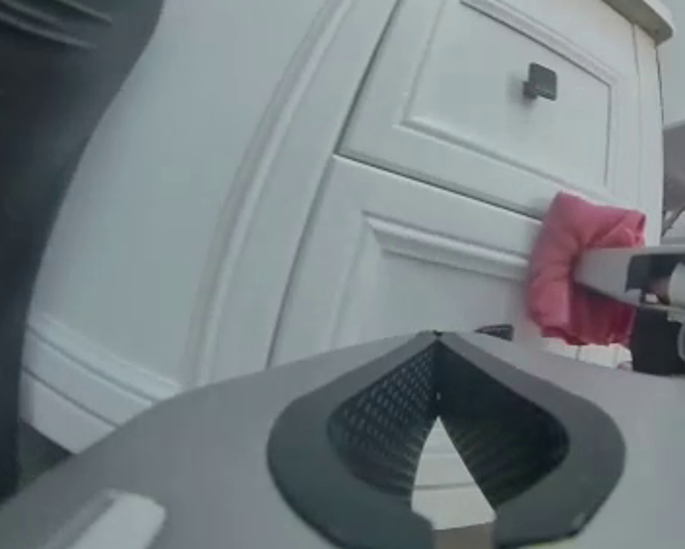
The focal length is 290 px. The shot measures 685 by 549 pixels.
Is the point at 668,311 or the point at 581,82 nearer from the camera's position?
the point at 668,311

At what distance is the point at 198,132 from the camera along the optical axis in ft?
0.59

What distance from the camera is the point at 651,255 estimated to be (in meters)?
0.10

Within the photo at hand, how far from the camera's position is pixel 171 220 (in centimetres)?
18.7

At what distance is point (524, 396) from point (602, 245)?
0.486 ft

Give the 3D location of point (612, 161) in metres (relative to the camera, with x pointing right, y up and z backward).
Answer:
(0.247, 0.094, -0.181)

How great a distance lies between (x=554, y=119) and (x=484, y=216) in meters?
0.12

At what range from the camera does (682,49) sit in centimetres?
45.3

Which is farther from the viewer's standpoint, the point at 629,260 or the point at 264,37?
the point at 264,37

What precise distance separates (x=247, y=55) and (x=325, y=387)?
0.687ft

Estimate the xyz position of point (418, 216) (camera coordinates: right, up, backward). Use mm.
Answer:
(48, 37, -183)

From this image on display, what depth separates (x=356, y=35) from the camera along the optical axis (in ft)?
0.55

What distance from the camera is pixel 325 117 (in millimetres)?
176

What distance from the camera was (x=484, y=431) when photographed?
0.09 metres

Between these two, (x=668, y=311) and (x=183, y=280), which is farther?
(x=183, y=280)

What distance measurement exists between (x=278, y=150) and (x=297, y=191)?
2.9 centimetres

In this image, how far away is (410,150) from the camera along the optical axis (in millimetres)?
179

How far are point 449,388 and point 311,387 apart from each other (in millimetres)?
51

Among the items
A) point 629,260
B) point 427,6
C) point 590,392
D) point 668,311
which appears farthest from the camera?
point 427,6

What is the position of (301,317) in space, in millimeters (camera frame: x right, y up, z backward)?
(-25, -26, -191)

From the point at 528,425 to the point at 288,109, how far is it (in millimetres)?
202

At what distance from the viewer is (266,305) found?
190 mm

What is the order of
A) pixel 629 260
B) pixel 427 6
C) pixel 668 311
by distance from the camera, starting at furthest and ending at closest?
pixel 427 6 → pixel 629 260 → pixel 668 311
